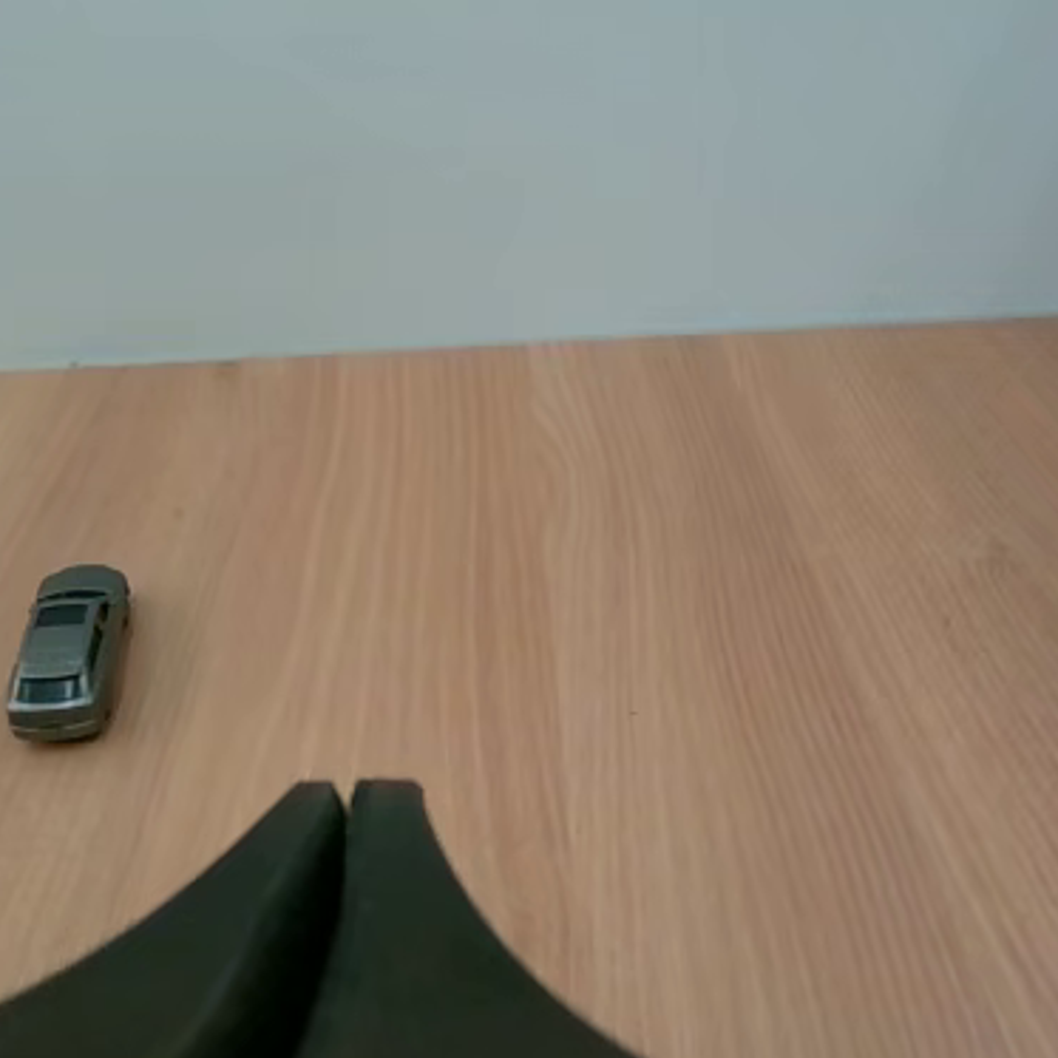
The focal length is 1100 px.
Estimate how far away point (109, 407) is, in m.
0.46
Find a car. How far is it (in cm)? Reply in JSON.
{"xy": [75, 645], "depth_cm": 30.6}
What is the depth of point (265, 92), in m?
0.42
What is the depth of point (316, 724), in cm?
30.6
